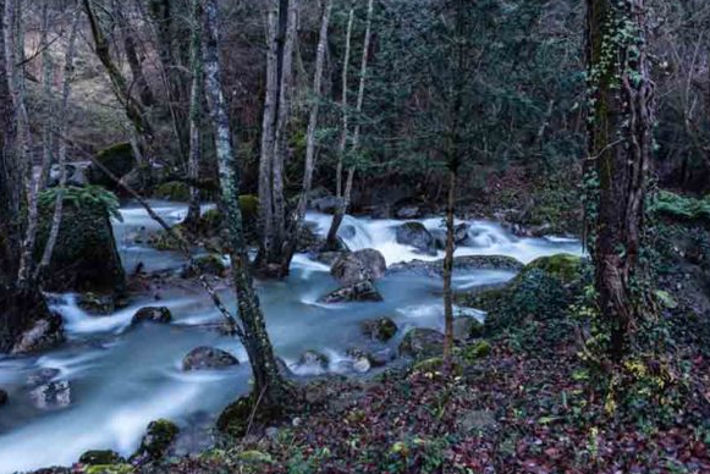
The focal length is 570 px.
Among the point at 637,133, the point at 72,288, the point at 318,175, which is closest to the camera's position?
the point at 637,133

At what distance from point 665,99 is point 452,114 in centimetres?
1754

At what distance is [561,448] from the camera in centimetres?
508

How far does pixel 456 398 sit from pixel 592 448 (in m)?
1.96

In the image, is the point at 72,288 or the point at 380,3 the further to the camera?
the point at 72,288

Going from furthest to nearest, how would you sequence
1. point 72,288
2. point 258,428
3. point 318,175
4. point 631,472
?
1. point 318,175
2. point 72,288
3. point 258,428
4. point 631,472

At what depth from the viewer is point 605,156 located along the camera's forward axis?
5.59m

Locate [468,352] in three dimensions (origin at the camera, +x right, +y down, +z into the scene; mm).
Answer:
(1698, 1726, 8507)

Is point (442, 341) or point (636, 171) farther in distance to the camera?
point (442, 341)

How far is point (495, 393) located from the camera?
6671 mm

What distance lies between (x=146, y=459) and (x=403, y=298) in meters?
7.54

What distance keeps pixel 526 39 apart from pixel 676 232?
6176 mm

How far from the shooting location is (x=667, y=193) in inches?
568

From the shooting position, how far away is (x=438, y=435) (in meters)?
5.81

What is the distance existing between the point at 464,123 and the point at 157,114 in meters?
16.0

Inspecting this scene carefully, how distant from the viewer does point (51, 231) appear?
10.3 metres

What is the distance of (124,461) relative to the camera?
23.4 feet

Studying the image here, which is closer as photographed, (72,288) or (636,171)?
(636,171)

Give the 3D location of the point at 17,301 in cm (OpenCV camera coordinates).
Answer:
(-597, 114, 993)

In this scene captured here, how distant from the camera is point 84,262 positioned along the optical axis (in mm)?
12315

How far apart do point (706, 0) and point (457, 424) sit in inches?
634

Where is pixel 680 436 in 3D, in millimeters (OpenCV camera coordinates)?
(2828, 1739, 4987)

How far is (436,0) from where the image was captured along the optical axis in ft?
23.2
